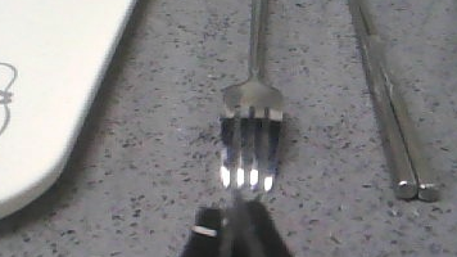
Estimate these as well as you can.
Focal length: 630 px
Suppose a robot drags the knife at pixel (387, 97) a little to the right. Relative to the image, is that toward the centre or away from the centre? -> Away from the centre
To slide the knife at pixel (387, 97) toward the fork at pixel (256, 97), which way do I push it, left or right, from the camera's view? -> Left
